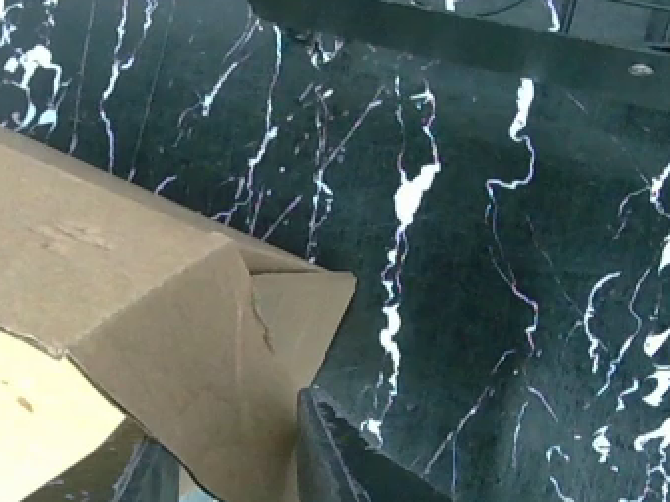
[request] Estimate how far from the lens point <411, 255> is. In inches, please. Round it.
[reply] 13 in.
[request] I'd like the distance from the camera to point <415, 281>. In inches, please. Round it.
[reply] 13 in.
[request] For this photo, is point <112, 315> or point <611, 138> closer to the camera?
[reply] Point <112, 315>.
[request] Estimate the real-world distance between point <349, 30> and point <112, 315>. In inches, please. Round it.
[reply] 9 in.
